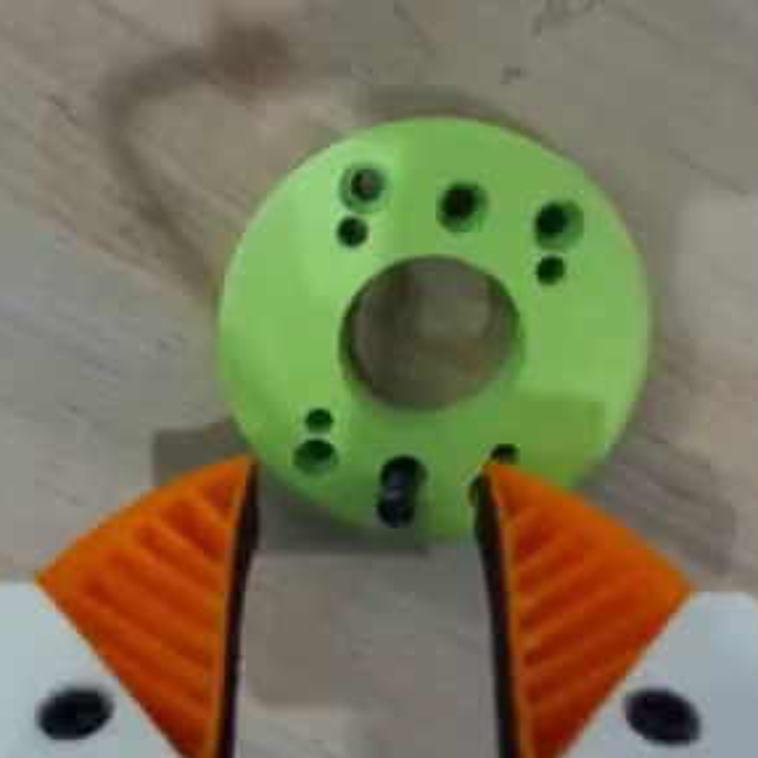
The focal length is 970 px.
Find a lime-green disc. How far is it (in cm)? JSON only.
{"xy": [421, 188], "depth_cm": 18.7}
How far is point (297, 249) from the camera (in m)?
0.193
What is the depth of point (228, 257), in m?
0.214
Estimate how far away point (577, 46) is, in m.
0.197
